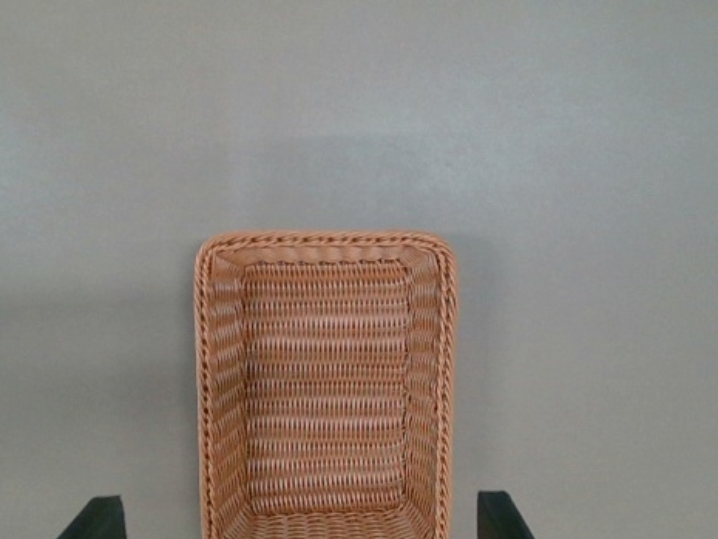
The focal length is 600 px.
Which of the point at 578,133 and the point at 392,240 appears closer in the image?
the point at 392,240

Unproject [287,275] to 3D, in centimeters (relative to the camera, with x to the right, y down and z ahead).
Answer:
(-7.2, 0.7, 60.7)

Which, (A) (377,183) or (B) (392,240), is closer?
(B) (392,240)

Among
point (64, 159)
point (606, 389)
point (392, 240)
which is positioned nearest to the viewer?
point (392, 240)

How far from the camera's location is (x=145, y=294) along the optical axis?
0.607 meters

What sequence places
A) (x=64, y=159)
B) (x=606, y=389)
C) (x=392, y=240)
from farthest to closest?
(x=606, y=389)
(x=64, y=159)
(x=392, y=240)

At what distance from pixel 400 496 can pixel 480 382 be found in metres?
0.149

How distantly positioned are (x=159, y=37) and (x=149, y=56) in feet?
0.069

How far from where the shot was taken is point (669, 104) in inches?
23.89

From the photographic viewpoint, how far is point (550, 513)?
0.641 metres

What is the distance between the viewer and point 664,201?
61.6cm

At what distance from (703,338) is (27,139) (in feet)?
2.375

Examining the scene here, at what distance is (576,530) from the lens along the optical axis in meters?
0.643

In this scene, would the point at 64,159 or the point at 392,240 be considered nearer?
the point at 392,240

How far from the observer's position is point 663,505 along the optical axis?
643 millimetres

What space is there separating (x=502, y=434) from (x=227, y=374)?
295mm

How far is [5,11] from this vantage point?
57.8cm

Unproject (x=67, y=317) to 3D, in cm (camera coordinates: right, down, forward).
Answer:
(-30.4, 5.0, 61.0)

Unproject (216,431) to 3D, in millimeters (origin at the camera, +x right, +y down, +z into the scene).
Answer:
(-140, 159, 579)

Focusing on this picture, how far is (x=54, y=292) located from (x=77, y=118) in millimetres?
179

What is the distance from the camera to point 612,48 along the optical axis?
23.65 inches

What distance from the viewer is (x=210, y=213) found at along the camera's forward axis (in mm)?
603
